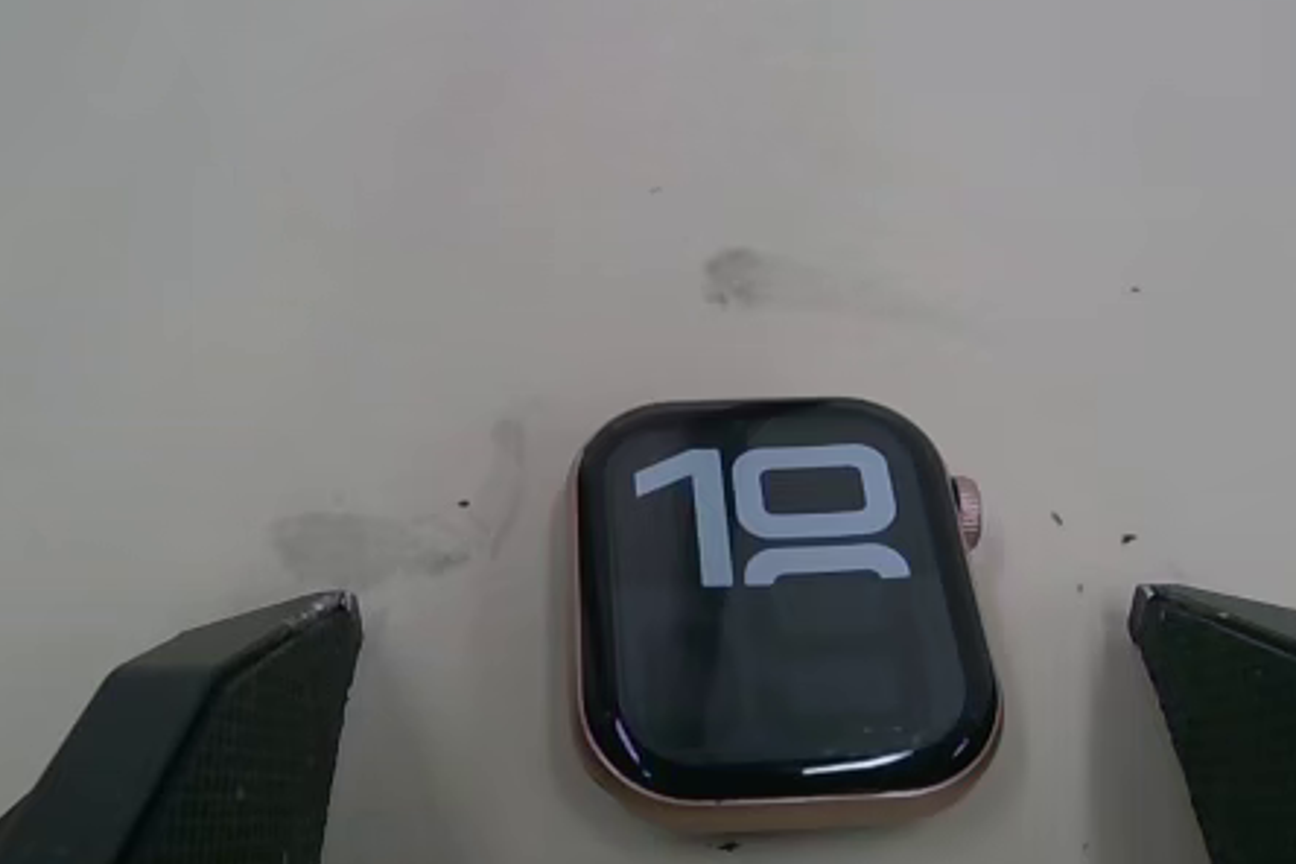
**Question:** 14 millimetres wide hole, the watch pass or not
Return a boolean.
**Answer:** false

